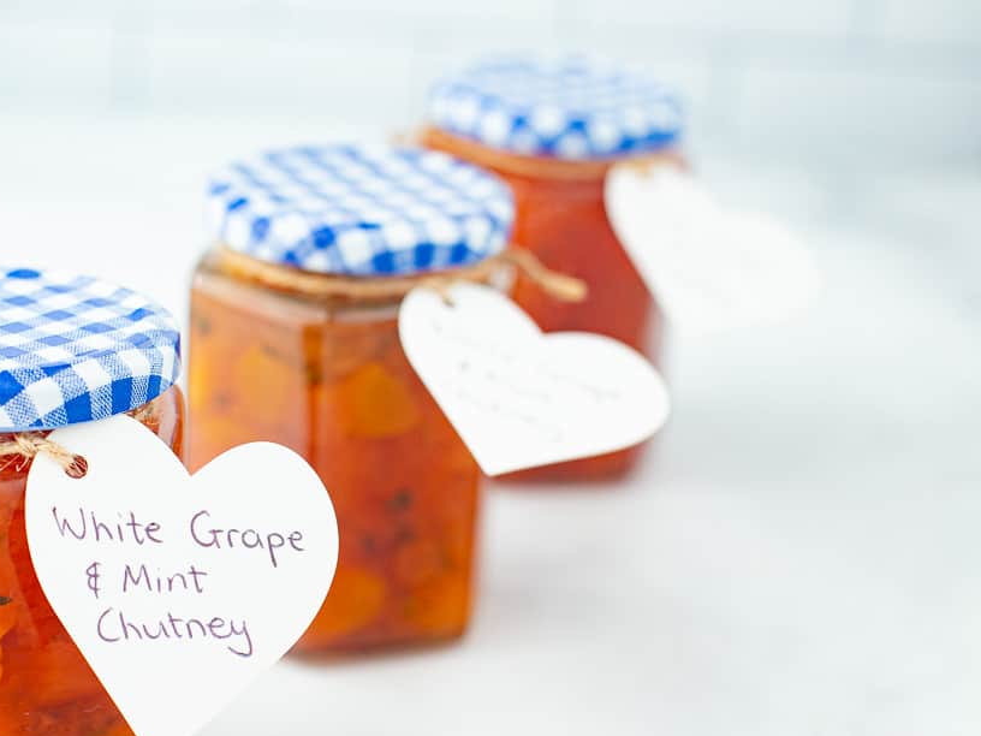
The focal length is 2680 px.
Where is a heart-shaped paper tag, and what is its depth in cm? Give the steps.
Position in the image: (178, 567)
Edges: (51, 438), (273, 663)
Apparent span = √((273 − 51)² + (663 − 438)²) = 316 px
True span ≈ 5.5 cm
Depth = focal length × true span ÷ apparent span = 2680 × 5.5 ÷ 316 = 46.6 cm
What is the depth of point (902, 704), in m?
0.558
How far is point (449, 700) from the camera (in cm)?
55.7
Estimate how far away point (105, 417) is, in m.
0.463
